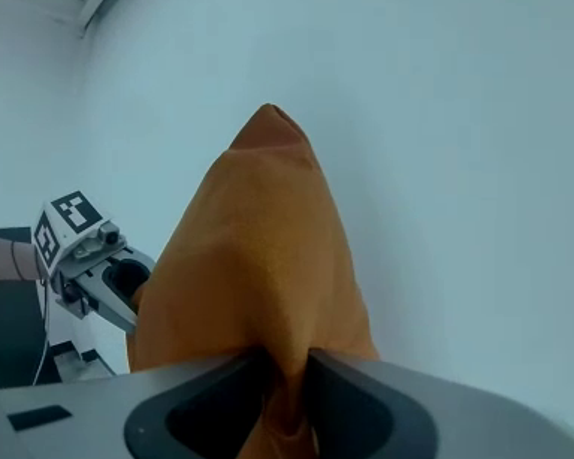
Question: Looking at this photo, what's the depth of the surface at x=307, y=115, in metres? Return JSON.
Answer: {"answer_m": 0.399}

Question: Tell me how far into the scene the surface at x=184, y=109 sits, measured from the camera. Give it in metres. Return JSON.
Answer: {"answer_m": 0.558}

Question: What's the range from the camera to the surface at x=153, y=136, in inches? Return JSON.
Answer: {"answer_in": 24.8}

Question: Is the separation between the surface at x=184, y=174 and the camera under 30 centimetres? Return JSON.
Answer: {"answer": false}

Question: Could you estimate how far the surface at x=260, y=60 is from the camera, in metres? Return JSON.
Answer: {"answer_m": 0.442}

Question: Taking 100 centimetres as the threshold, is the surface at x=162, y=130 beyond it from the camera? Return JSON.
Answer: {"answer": false}

